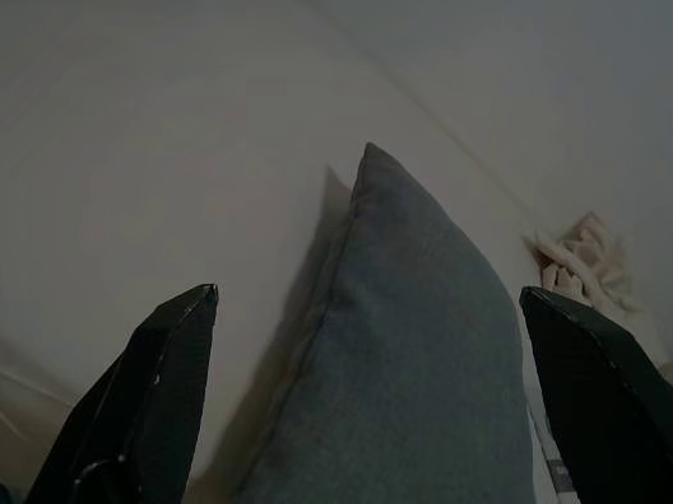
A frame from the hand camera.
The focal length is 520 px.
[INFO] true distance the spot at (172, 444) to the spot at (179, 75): 530 mm
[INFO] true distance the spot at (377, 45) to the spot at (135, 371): 919 mm
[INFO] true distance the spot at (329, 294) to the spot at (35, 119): 275 mm
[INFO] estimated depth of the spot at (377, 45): 905 mm
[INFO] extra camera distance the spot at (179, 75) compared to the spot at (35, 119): 140 mm
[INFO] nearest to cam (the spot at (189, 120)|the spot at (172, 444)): The spot at (172, 444)
